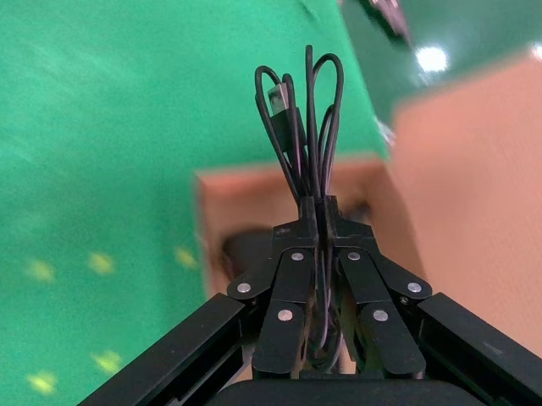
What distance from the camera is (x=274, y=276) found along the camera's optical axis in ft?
0.36

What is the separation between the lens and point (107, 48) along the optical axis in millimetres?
461

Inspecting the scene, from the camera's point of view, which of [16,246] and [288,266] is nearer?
[288,266]

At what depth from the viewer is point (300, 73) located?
0.53 meters

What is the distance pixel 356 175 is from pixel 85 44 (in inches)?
13.95

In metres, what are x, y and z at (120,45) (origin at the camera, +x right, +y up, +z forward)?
(-0.183, 0.194, 0.467)

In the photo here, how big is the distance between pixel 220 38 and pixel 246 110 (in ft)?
0.40

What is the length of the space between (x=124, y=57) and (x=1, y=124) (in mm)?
154

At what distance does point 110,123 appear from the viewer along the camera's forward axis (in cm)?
42.2

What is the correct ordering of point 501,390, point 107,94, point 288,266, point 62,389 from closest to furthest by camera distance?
point 501,390
point 288,266
point 62,389
point 107,94

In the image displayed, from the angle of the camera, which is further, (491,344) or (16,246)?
(16,246)

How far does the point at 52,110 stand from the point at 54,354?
0.25m

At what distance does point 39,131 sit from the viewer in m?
0.40

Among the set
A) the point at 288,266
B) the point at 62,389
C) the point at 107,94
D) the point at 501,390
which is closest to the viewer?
the point at 501,390

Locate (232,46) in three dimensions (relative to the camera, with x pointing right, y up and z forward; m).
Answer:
(-0.052, 0.215, 0.516)

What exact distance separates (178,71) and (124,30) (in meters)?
0.09

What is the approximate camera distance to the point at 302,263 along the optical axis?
111 millimetres

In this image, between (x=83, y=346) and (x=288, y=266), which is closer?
(x=288, y=266)

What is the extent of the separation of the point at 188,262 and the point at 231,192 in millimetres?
85

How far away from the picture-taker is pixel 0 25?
1.422 feet

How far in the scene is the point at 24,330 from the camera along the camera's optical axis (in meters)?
0.32

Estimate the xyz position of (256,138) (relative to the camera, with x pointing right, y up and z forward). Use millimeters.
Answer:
(-17, 81, 465)

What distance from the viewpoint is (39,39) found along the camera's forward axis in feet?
1.44
